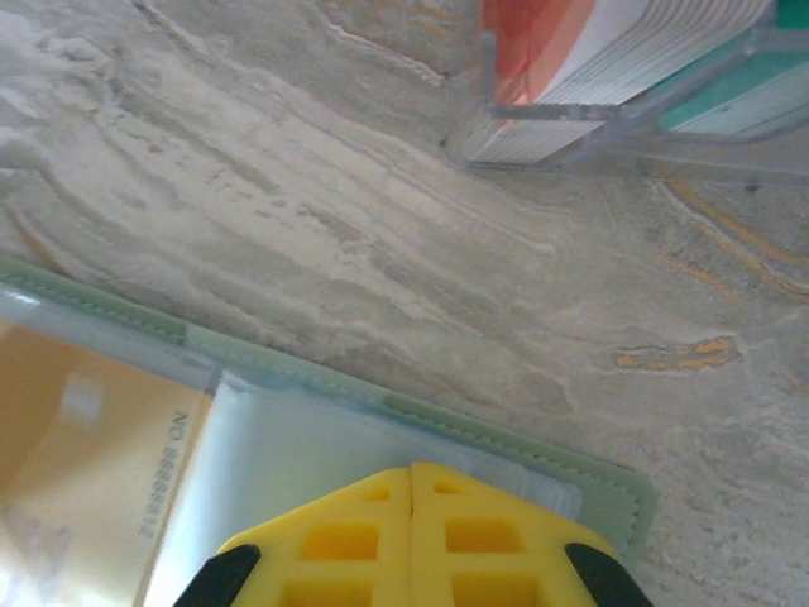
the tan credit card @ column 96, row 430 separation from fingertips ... 6 cm
